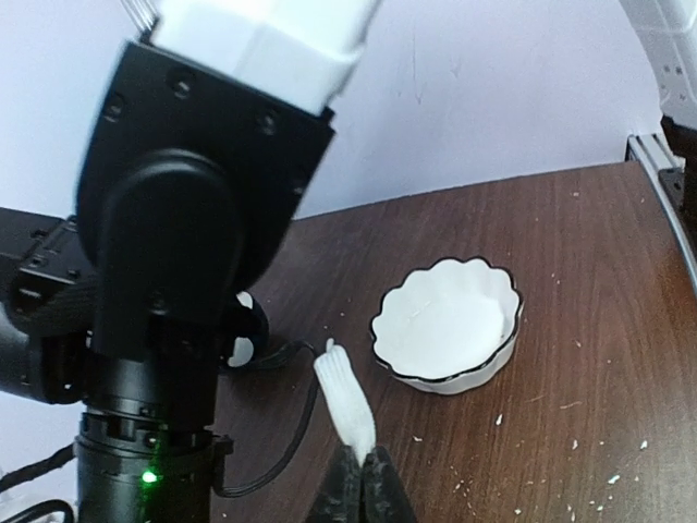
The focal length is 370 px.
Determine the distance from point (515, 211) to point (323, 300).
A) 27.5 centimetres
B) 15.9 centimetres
A
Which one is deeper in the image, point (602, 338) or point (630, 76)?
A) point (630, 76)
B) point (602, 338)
A
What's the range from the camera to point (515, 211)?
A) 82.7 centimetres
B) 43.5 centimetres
B
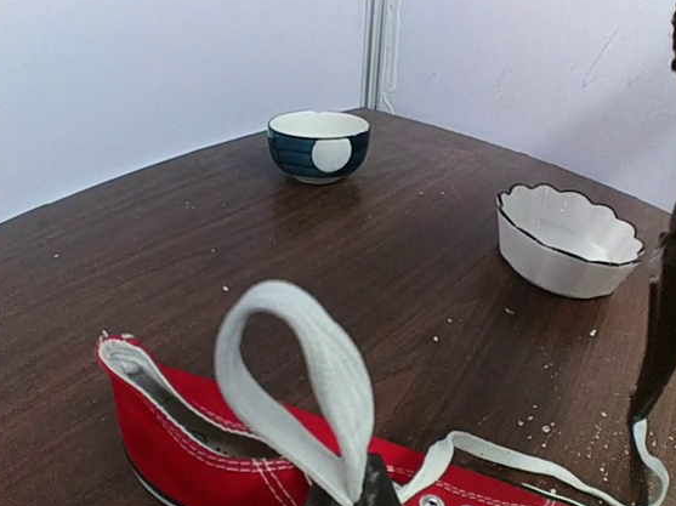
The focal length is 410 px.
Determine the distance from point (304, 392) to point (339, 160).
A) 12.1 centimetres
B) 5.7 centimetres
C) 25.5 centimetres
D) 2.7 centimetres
C
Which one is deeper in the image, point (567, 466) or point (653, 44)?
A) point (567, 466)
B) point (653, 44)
B
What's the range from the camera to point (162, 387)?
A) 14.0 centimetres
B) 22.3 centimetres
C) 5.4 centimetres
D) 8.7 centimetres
A
